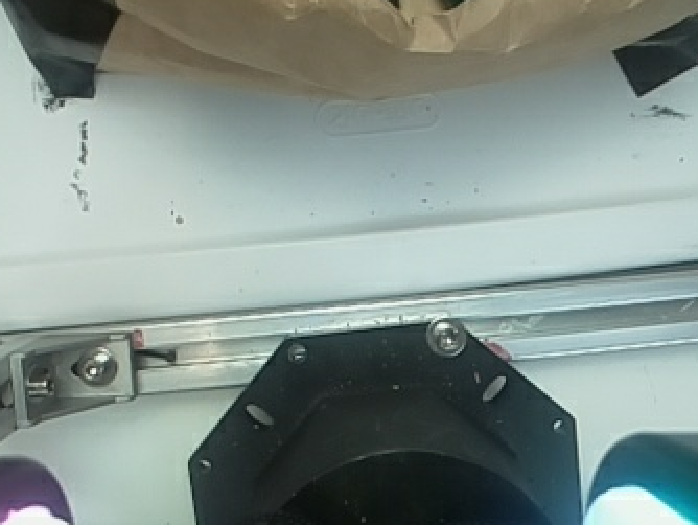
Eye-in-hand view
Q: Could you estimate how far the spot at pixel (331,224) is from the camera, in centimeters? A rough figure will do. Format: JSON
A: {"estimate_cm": 29}
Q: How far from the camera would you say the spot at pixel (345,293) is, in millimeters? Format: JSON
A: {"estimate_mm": 291}
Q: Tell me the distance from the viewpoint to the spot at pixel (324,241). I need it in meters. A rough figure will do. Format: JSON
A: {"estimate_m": 0.29}
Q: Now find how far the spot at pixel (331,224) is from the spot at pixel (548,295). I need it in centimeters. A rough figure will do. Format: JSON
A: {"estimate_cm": 10}
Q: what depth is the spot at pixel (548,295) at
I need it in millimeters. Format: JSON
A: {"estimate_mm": 297}
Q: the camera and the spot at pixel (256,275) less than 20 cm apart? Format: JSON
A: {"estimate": false}
